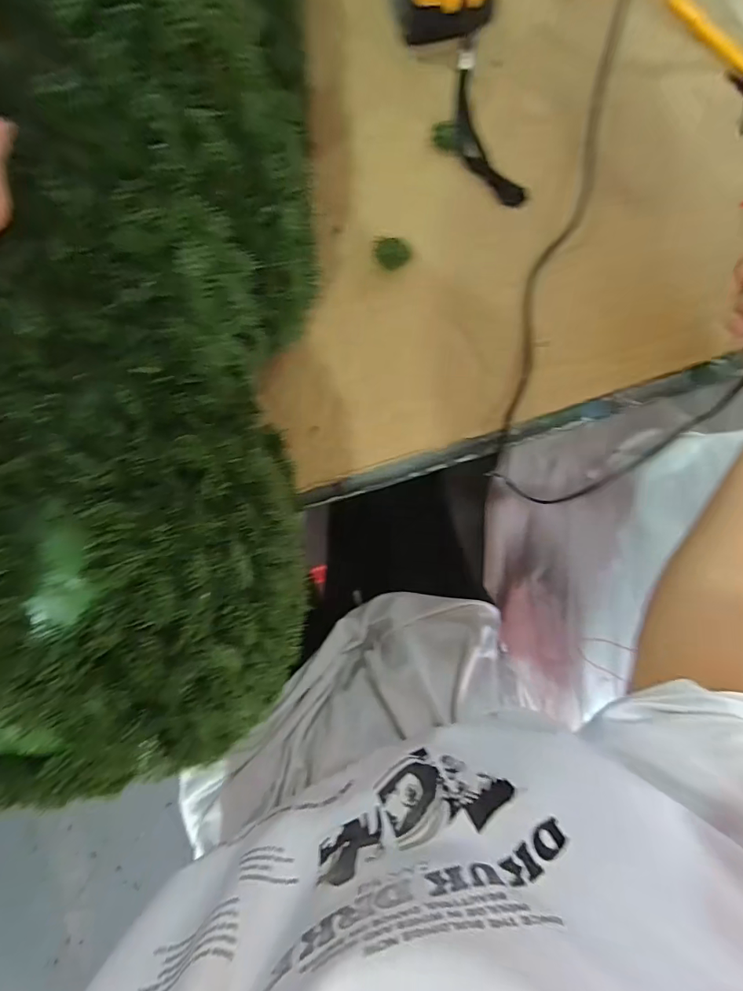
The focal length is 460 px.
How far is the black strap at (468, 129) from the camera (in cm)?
35.2
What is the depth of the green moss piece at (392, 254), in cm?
35.1
